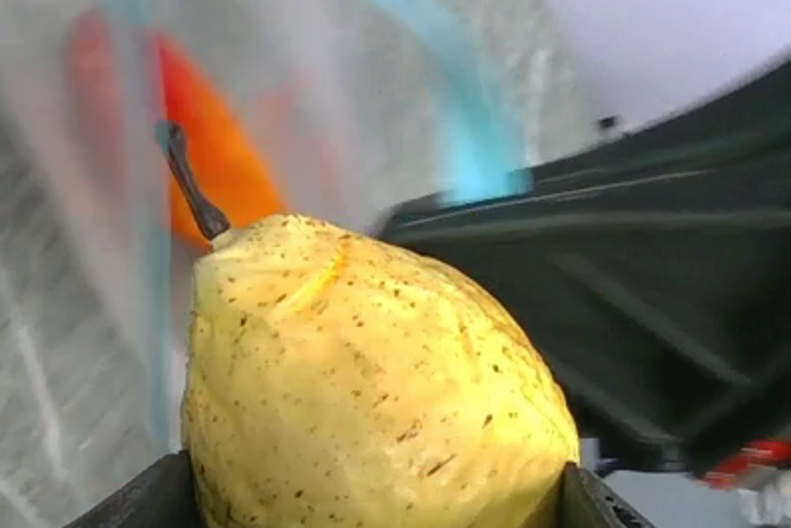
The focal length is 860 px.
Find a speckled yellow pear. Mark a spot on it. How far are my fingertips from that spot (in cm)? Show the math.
Where the fingertips would meet: at (384, 481), depth ≈ 14.9 cm
Speckled yellow pear: at (377, 429), depth ≈ 12.5 cm
Ahead = object depth - fingertip depth = 12.5 - 14.9 = -2.4 cm
Right of the fingertips ≈ 0.0 cm
Down from the fingertips ≈ -1.0 cm
Total distance = √(ahead² + right² + down²) = √((-2.4)² + 0.0² + (-1.0)²) = 2.6 cm
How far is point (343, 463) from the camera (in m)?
0.125
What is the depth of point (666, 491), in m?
0.720
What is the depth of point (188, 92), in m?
0.351
